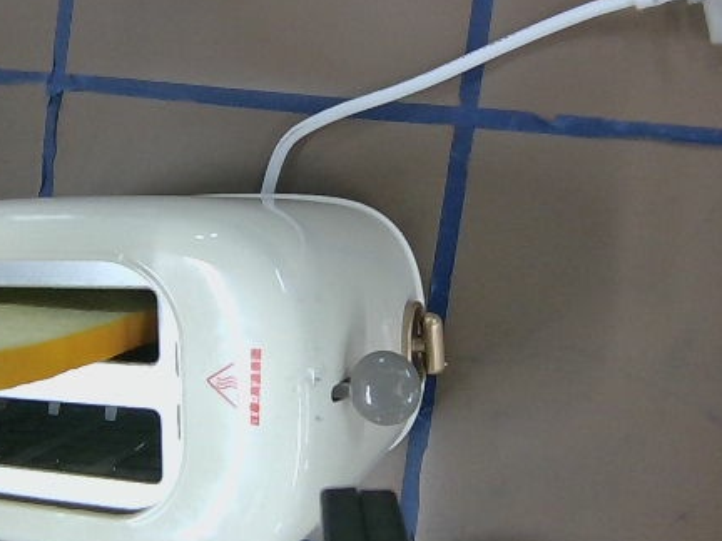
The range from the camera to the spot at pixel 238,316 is 24.4 cm.
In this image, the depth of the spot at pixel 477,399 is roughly 38.7 cm.
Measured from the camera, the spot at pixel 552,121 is 36.9 cm away.
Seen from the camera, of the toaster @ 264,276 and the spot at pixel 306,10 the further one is the spot at pixel 306,10.
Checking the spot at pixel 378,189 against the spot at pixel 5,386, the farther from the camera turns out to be the spot at pixel 378,189.
